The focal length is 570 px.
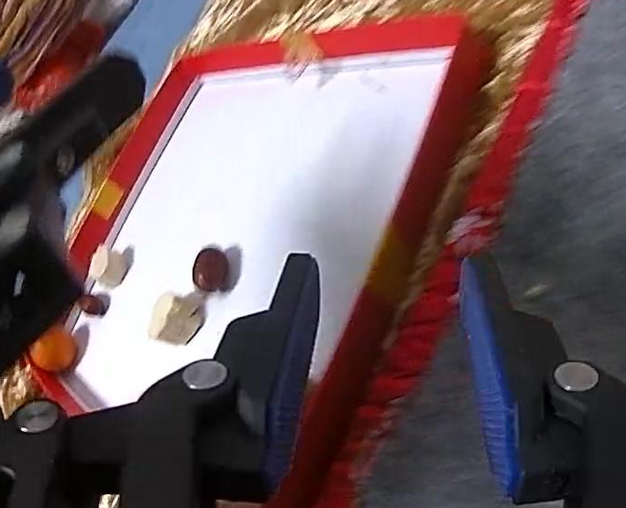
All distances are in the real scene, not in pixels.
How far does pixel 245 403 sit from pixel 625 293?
145mm

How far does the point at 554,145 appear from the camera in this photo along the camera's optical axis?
20.8 centimetres

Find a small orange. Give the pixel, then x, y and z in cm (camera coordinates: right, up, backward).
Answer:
(56, 351), at (-18.1, -7.5, -36.9)

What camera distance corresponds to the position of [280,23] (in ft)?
1.315

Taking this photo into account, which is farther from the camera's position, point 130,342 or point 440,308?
point 130,342

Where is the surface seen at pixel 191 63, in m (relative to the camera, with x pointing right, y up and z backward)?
(-0.101, 0.149, -0.430)

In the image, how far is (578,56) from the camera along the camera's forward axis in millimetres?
214

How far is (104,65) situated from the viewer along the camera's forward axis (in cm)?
13.0

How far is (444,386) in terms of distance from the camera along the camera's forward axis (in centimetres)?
19.6

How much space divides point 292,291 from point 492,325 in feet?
0.121

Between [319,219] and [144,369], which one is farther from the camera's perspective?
[144,369]

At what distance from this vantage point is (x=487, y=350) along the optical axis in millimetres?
90

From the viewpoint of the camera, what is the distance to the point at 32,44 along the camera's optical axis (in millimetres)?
651

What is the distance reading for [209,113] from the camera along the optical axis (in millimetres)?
412

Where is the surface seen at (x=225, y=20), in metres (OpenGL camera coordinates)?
(-0.082, 0.202, -0.465)

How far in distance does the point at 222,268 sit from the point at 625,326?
0.197m

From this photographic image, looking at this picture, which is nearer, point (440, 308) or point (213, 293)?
point (440, 308)

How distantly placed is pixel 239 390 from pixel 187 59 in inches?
15.57
